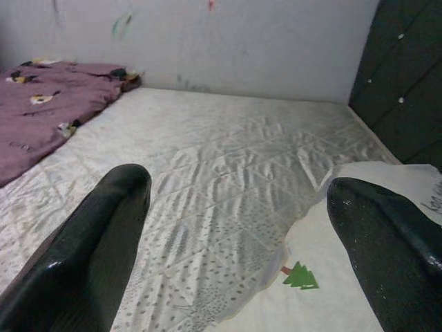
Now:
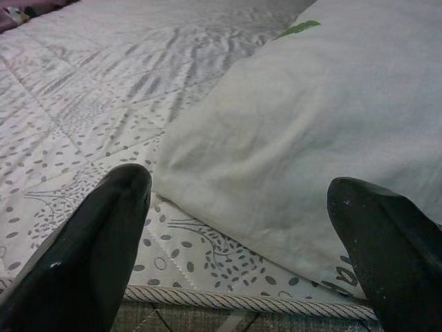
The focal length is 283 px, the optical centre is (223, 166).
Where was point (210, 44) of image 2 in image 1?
[228, 177]
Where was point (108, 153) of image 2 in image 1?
out of view
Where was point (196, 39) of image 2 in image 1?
[216, 168]
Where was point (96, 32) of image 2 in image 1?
[132, 153]
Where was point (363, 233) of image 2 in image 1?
on the gripper
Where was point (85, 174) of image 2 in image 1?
out of view
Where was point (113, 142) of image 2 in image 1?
[154, 325]
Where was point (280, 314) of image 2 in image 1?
out of view
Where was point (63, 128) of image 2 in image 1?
hidden
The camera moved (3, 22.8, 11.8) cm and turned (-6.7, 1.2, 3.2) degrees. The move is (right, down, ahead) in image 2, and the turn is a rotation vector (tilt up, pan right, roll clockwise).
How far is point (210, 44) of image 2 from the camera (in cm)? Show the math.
Same point in image 1: (228, 177)
Lens distortion: small
Without the rotation = (228, 177) rotated by (6.7, -1.2, -3.2) degrees = (222, 144)
Shift in y = 144 - 44 = 100 px
Pixels from centre = 144 - 166 = -22 px
Depth = (focal length * move down - pixels from centre * move ahead) / shift = (283 * 22.8 - (-22) * 11.8) / 100 = (6452.4 - (-259.6)) / 100 = 6712 / 100 = 67.1 cm
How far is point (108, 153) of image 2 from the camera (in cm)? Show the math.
Same point in image 1: out of view, so can't triangulate
Depth ≈ 32.6 cm
